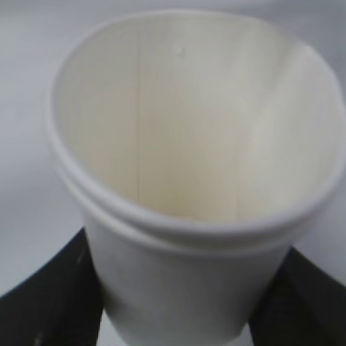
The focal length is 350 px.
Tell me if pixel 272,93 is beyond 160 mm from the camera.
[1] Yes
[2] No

[2]

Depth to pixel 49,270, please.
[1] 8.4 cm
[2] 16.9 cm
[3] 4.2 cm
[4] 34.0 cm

[1]

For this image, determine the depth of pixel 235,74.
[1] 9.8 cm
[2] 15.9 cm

[1]

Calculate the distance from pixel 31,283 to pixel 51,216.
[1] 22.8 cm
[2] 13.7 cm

[2]

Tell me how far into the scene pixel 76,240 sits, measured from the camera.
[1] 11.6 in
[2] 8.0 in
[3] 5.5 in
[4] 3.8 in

[4]

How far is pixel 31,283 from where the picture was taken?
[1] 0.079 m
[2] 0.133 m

[1]

